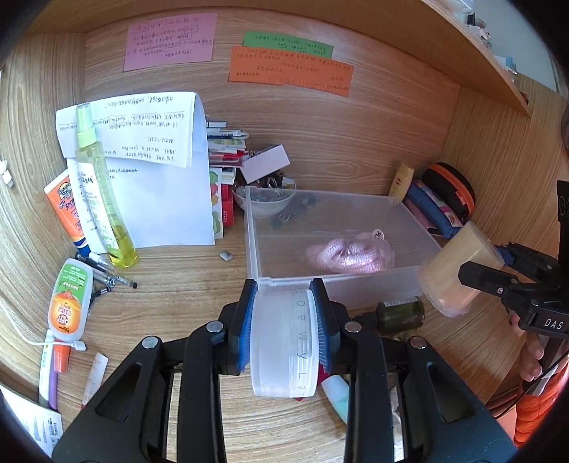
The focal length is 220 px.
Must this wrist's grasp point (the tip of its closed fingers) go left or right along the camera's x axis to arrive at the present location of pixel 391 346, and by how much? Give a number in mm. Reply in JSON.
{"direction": "right", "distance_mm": 42}

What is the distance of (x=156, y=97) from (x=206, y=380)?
0.20 metres

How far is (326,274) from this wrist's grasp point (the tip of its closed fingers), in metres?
0.07

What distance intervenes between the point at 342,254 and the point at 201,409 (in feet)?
0.54

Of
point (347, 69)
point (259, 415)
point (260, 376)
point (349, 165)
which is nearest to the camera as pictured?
point (260, 376)

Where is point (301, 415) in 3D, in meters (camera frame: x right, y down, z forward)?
(0.015, 0.172, 0.148)

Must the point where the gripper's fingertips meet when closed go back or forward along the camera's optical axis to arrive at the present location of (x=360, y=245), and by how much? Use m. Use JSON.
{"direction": "forward", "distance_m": 0.060}

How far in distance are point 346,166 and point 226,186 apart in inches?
10.30

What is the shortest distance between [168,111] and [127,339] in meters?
0.23

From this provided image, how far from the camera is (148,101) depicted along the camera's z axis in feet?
0.44

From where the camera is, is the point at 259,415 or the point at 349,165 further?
the point at 349,165

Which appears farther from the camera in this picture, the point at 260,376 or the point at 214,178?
the point at 214,178

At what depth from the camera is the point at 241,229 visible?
33.5cm

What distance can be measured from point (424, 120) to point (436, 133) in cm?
6.1

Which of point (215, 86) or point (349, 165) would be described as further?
point (349, 165)

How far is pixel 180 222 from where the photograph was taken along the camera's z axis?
267 mm

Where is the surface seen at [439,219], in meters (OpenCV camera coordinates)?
(0.310, -0.021, 0.358)

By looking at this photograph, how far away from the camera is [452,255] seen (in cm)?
13.8

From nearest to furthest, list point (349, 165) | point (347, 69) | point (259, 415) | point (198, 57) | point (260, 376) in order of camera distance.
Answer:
1. point (260, 376)
2. point (259, 415)
3. point (198, 57)
4. point (347, 69)
5. point (349, 165)

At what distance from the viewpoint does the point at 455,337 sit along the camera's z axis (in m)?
0.21

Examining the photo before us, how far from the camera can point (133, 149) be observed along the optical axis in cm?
16.5

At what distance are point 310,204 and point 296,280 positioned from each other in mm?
168

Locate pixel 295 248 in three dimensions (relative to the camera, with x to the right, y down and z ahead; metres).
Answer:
(0.016, 0.027, 0.320)

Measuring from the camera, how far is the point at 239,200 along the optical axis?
0.32 meters

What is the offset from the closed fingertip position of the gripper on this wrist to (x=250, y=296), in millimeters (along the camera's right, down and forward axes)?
(-16, -3, -31)

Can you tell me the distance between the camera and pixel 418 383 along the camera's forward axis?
0.04 m

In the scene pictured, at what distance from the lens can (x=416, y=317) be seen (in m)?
0.20
